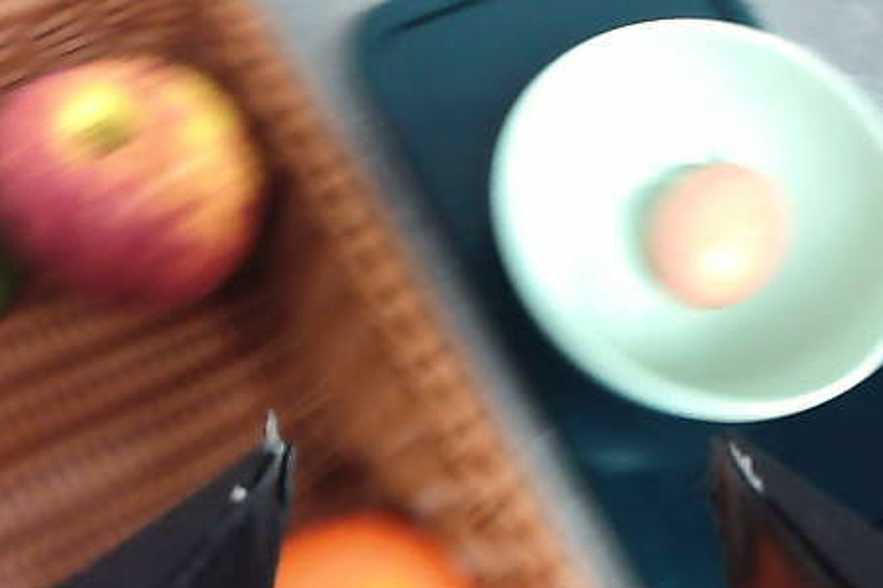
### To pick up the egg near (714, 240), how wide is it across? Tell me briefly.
Approximately 2.1 inches.

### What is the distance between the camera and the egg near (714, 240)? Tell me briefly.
Estimated at 13.2 inches.

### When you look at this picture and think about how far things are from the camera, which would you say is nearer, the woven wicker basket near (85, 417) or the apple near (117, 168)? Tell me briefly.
the apple

